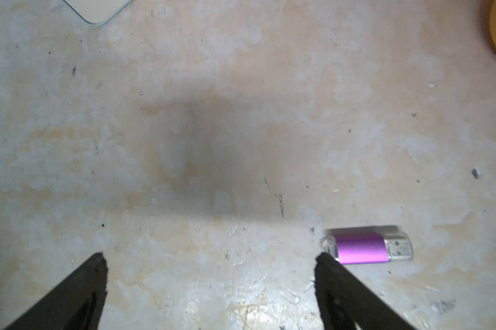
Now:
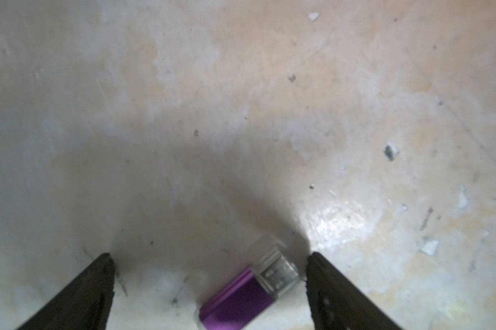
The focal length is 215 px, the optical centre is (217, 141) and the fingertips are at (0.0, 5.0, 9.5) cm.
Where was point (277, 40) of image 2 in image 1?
[407, 93]
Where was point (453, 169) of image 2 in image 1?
out of view
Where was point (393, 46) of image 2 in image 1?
[481, 112]
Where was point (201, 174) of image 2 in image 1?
[348, 154]
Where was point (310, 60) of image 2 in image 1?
[426, 107]
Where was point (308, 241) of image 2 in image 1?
[411, 215]
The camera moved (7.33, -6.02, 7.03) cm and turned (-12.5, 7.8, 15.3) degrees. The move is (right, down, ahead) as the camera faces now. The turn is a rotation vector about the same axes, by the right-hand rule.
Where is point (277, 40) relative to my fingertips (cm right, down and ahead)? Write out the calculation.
Match in image 1: (407, 93)
Lens distortion: small
Without the rotation = (407, 93) rotated by (12.5, -7.8, -15.3) degrees = (351, 3)
Shift in x = 351 − 277 = 74 px
Pixels from centre = 351 − 217 = 134 px
Depth = (focal length × move right − pixels from centre × move ahead) / shift = (215 × 7.33 − 134 × 7.03) / 74 = (1575.95 − 942.02) / 74 = 633.93 / 74 = 8.6 cm
Right of the camera ≈ 2.4 cm
Down from the camera ≈ -3.8 cm
Offset = (right, down, depth) − fingertips = (2.4, -3.8, 8.6) − (0.0, 5.0, 9.5) = (2.4, -8.8, -0.9) cm
Would the fingertips close on that exact spot? no
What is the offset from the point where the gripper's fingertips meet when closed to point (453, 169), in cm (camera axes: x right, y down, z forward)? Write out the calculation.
Match in image 1: out of view, so can't triangulate
Depth by eye ≈ 8.8 cm
Right of the camera = (x − centre x) × depth / focal length = (453 − 217) × 8.8 / 215 = 9.7 cm
Down from the camera = (y − centre y) × depth / focal length = (169 − 141) × 8.8 / 215 = 1.1 cm
Offset = (right, down, depth) − fingertips = (9.7, 1.1, 8.8) − (0.0, 5.0, 9.5) = (9.7, -3.9, -0.7) cm
Would the fingertips close on that exact spot? no
